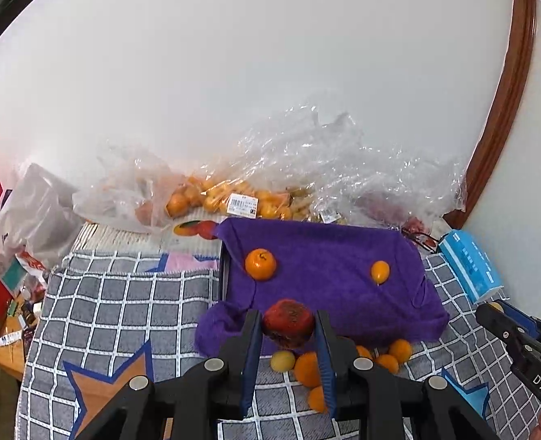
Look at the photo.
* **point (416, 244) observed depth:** 461 millimetres.
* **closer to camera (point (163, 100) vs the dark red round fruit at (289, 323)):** The dark red round fruit at (289, 323).
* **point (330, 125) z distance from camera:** 468 millimetres.
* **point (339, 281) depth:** 361 millimetres.
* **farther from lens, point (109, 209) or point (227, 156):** Point (227, 156).
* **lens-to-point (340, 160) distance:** 433 millimetres.
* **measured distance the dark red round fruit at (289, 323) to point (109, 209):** 290 millimetres.
